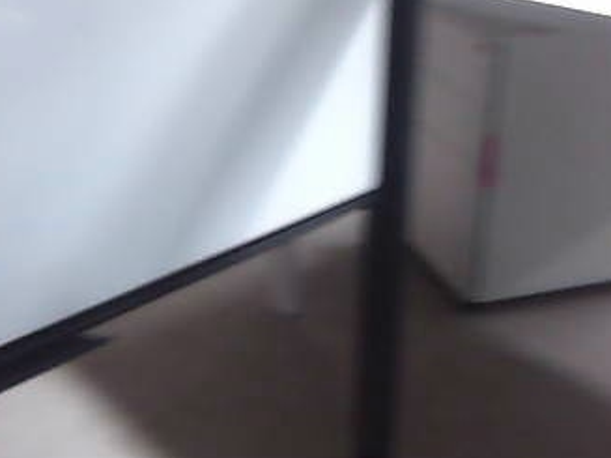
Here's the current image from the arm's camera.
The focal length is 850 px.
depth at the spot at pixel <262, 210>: 26.2 inches.
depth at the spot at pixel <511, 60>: 59.9 inches.
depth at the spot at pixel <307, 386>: 63.3 inches.
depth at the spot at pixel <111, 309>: 22.8 inches.
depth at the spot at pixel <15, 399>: 61.2 inches.
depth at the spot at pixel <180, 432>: 58.6 inches.
